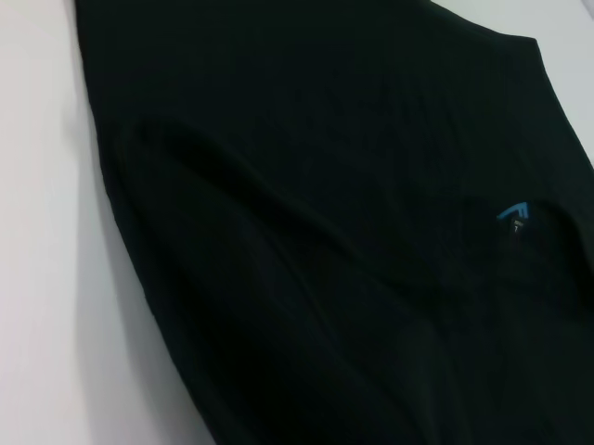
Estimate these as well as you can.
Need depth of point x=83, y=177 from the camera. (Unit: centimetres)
Close to 22.3 cm.
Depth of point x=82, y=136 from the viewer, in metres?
Approximately 0.232 m.
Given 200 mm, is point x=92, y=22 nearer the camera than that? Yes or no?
No
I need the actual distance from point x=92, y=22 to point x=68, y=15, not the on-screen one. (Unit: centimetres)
Around 1.1 cm, point to point.
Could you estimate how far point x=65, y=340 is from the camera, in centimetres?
Roughly 18.9 cm.
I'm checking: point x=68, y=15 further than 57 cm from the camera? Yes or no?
No
